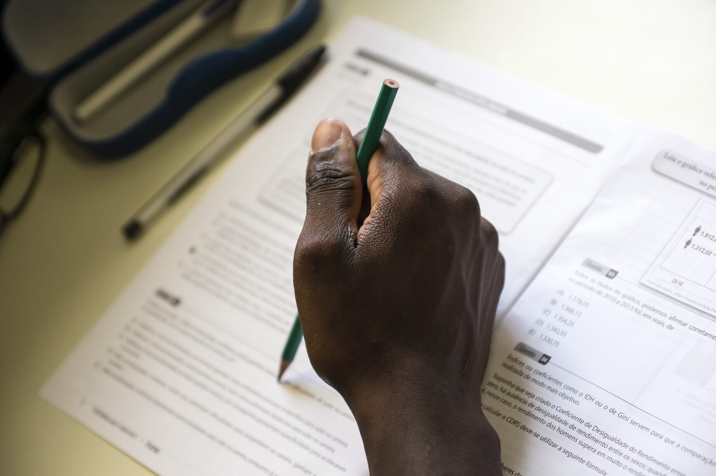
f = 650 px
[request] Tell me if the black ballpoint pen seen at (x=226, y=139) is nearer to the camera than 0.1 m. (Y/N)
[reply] N.
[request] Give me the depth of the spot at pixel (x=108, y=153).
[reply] Maybe 0.369 m.
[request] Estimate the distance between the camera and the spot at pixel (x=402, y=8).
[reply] I'd say 0.385 m.
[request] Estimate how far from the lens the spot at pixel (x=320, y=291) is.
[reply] Roughly 0.233 m from the viewpoint.
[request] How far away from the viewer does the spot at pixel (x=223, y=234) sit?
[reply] Depth: 0.342 m.
